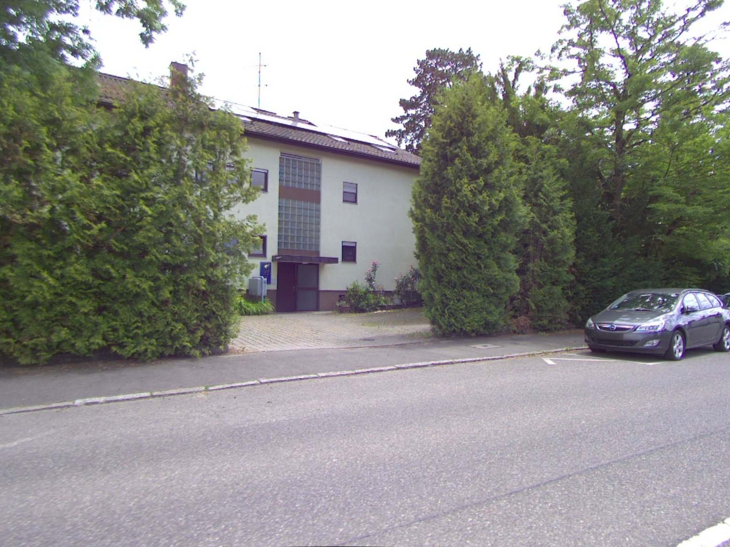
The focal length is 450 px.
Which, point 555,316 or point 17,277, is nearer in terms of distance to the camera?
point 17,277

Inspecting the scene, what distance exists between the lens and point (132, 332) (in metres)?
7.83

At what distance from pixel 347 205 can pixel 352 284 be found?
12.4 feet

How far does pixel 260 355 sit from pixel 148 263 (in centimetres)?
264

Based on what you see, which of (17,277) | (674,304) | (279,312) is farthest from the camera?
(279,312)

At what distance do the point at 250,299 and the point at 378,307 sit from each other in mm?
5925

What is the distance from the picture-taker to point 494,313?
12790 mm

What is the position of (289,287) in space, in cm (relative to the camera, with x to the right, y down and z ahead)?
(-343, 62, 2024)

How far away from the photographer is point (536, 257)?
14.3 metres

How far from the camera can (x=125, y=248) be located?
7.88 metres

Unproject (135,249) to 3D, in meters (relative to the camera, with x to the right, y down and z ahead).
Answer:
(-4.16, -0.43, 7.92)

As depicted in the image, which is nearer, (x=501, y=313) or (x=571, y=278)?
(x=501, y=313)

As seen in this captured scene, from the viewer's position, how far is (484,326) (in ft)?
42.0

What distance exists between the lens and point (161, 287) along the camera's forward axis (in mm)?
7993

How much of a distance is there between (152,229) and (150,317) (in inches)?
60.6

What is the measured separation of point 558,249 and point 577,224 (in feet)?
5.84

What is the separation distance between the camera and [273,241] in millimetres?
19513

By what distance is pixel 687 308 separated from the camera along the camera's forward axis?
407 inches

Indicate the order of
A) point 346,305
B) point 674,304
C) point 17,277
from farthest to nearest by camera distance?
point 346,305 > point 674,304 > point 17,277

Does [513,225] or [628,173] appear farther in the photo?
[628,173]

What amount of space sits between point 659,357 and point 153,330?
404 inches

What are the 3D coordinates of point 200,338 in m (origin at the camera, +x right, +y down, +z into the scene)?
(-3.24, 1.24, 8.66)

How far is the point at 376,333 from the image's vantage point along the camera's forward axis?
12.8 metres
